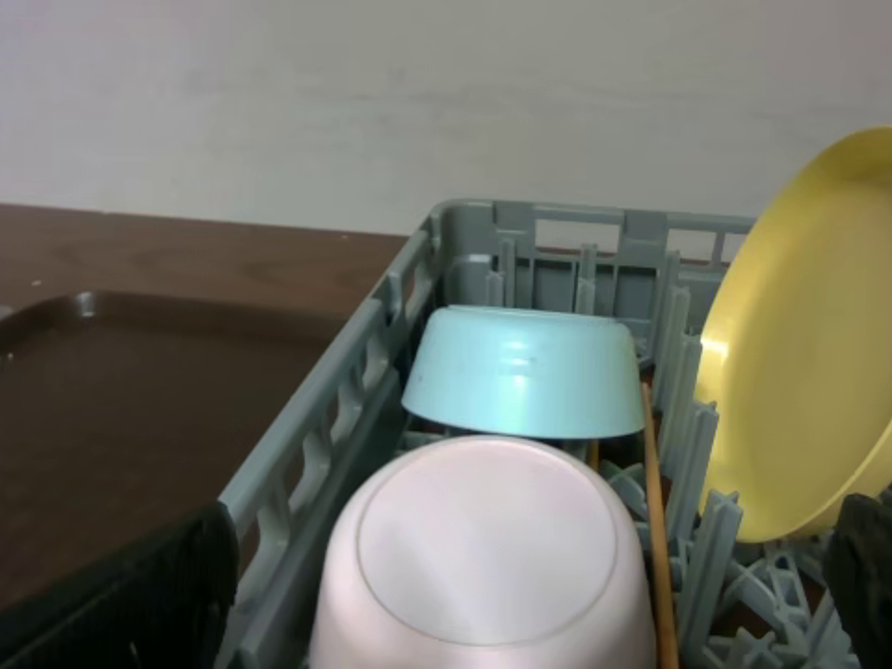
**sideways move needed to align with the brown tray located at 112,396? Measure in metres. Round it. Return JSON. Use signs: + is right.**
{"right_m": -0.27}

**sideways move needed to align with the yellow plate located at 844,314? Measure in metres. Round it. Return JSON. Count right as positive.**
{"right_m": 0.14}

**sideways move needed to align with the white bowl located at 484,575? Measure in metres. Round it. Return JSON. Positive means right.**
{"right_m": -0.01}

